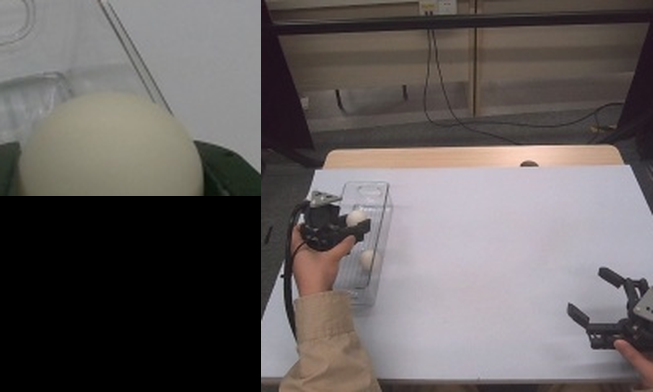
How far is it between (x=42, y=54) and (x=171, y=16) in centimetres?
9.3

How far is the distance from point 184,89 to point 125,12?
0.07 metres

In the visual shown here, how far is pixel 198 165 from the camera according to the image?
7.9 centimetres

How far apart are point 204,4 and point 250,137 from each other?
0.358ft

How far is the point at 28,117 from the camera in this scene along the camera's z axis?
0.739 ft

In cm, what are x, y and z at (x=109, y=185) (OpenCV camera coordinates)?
(-0.3, 1.4, 7.0)

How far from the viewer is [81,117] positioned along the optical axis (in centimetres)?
7.6

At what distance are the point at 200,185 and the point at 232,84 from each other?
0.654ft

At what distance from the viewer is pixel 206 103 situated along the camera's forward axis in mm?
256

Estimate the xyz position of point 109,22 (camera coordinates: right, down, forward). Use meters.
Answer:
(-0.009, -0.029, 0.175)

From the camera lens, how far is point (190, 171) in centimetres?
7.7

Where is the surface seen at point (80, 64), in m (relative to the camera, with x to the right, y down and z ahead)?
(-0.030, -0.020, 0.257)

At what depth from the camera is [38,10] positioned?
21.4cm

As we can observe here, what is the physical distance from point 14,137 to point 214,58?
13.5 cm

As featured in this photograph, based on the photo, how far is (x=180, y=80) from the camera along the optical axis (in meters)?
0.26

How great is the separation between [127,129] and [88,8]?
127 millimetres

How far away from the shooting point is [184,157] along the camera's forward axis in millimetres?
77

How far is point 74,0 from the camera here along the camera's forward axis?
21.7 cm
